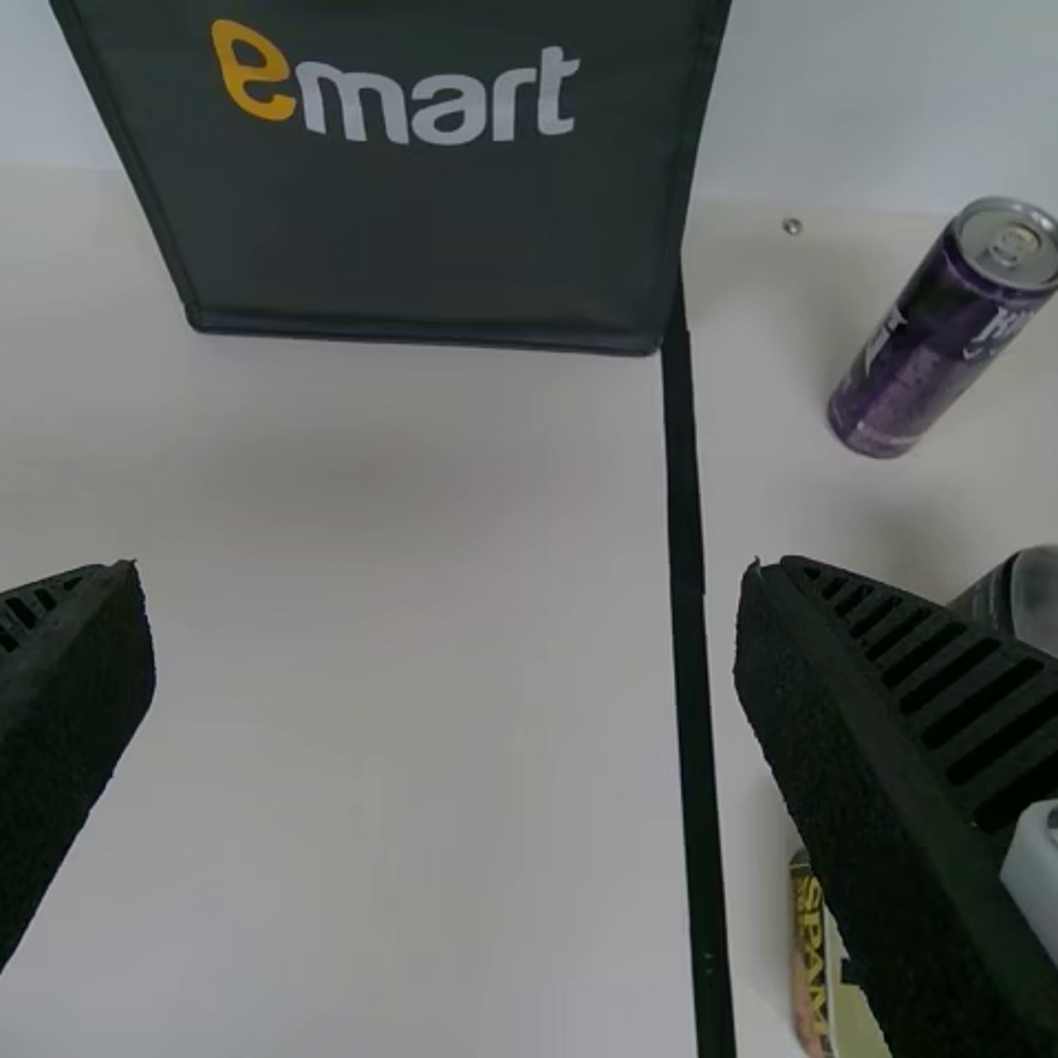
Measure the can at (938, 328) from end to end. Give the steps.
Real size ~ 15.3 cm
Edges: (841, 437), (1043, 213)
Size in the image = sqrt((1043 - 841)**2 + (437 - 213)**2) = 302 px
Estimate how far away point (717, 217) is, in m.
0.591
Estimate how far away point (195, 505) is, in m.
0.484
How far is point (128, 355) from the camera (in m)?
0.525
